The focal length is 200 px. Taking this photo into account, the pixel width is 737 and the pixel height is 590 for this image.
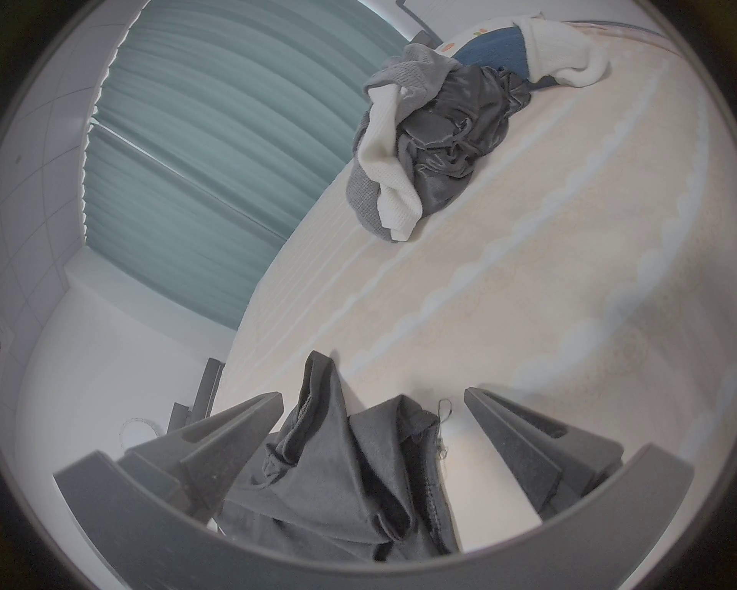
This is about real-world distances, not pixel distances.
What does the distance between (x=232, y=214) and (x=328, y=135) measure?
967 millimetres

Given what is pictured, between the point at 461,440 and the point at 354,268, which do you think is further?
the point at 354,268

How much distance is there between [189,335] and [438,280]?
2.818 meters

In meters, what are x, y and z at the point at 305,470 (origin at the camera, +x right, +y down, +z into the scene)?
(-0.057, 0.161, 0.142)

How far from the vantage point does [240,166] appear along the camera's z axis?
1125 mm

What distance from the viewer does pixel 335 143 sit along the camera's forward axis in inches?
45.13

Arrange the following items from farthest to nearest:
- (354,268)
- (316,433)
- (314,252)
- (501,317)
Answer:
(314,252)
(354,268)
(316,433)
(501,317)

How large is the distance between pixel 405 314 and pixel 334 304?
0.428ft

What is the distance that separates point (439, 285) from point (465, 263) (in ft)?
0.084

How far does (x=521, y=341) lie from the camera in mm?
87

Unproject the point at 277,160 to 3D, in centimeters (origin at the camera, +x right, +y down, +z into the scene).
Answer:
(-63.1, -93.9, 115.6)

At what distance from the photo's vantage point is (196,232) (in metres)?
1.380

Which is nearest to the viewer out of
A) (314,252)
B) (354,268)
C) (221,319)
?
(354,268)

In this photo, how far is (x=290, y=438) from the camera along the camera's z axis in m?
0.150

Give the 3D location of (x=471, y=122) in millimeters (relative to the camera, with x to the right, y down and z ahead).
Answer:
(105, -175, 148)

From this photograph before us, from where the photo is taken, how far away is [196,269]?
1630 millimetres

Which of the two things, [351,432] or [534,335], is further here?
[351,432]

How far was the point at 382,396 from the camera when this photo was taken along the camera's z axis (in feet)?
0.453

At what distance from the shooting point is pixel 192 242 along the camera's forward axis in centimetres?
143.7

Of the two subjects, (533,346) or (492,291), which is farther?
(492,291)

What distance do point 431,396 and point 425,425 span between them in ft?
0.059

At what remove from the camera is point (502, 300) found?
105 millimetres

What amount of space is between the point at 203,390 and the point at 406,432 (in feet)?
8.644
